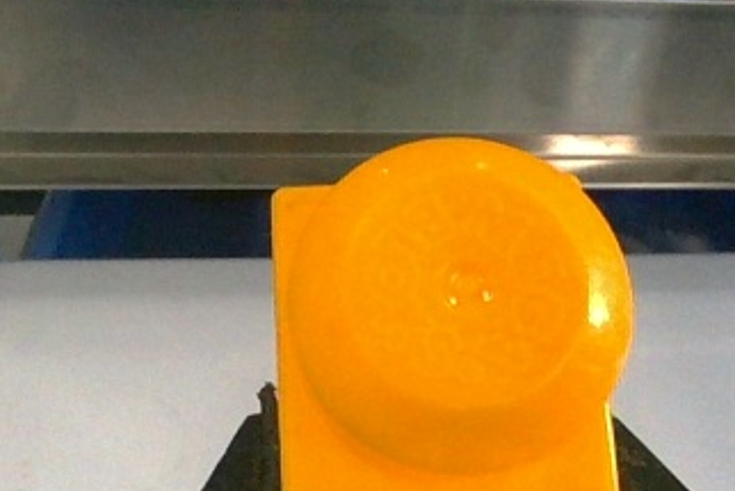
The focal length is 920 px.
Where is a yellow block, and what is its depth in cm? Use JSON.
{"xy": [453, 302], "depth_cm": 7.1}
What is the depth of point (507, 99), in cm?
40.1
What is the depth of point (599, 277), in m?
0.074
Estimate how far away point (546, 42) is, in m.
0.387
